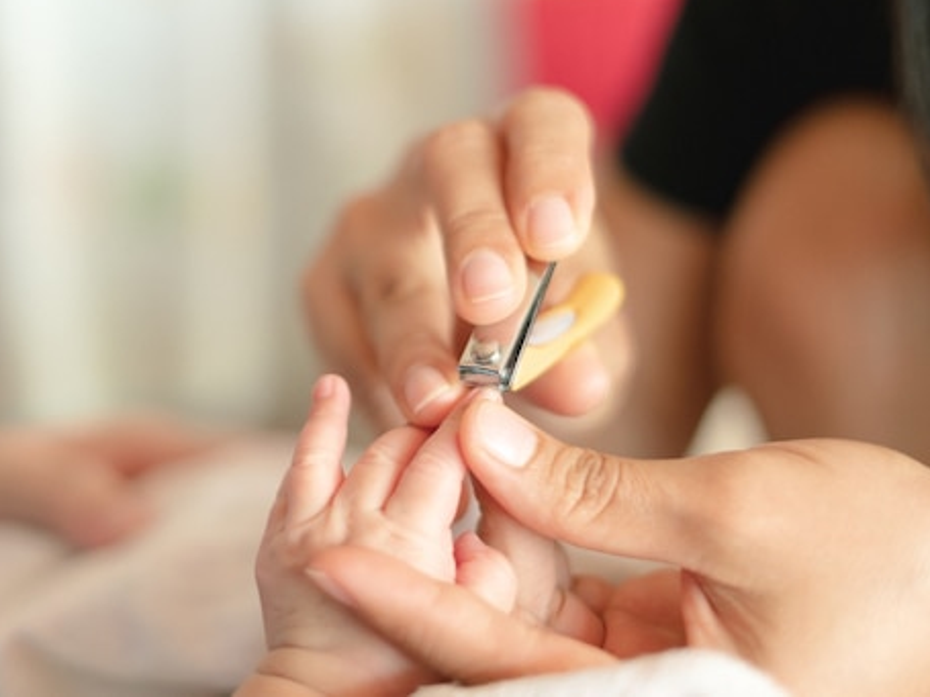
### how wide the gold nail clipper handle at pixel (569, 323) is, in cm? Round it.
1 centimetre

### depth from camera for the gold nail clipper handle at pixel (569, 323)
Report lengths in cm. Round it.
48 centimetres

